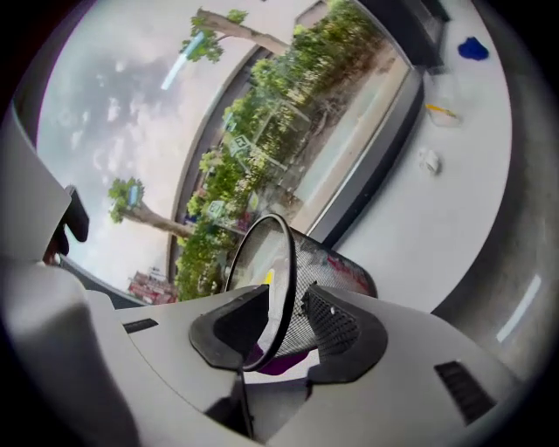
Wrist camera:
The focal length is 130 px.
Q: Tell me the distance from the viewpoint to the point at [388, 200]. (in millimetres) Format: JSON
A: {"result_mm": 286}
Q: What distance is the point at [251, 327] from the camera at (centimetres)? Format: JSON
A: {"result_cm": 7.8}
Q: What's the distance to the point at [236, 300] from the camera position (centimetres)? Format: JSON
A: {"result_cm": 7.4}
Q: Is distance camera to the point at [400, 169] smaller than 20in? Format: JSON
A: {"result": true}
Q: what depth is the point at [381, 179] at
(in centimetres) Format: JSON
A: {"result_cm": 30.3}
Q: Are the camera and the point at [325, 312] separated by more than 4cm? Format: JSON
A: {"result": true}
